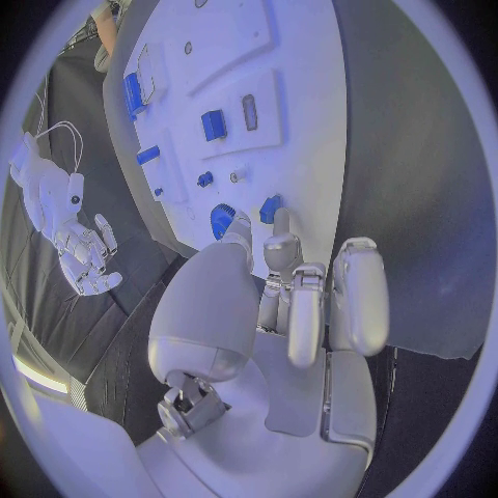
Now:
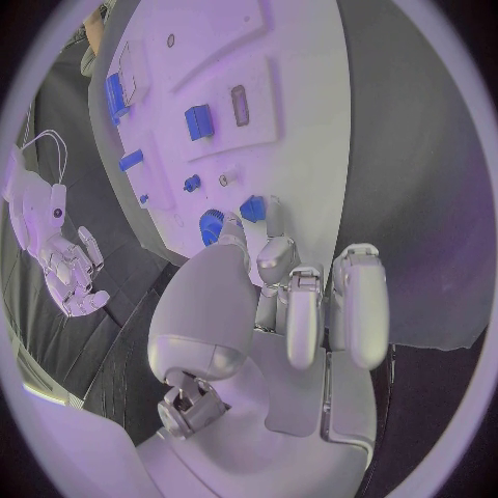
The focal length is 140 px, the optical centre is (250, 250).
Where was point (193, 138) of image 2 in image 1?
[208, 139]
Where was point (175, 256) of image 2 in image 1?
[185, 248]
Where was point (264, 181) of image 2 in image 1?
[270, 179]
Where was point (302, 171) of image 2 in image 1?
[303, 172]
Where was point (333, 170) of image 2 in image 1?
[331, 172]
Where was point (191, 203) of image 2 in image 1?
[203, 197]
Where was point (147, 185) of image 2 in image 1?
[162, 179]
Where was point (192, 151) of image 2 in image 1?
[206, 151]
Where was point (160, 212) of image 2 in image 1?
[173, 205]
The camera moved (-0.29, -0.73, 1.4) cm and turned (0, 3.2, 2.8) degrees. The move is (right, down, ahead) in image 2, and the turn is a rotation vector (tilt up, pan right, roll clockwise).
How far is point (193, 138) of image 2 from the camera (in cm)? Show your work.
Same point in image 1: (208, 139)
Lens distortion: too large to triangulate
Depth ≈ 9.6 cm
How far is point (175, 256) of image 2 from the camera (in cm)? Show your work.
Same point in image 1: (185, 248)
Lens distortion: too large to triangulate
Depth ≈ 35.3 cm
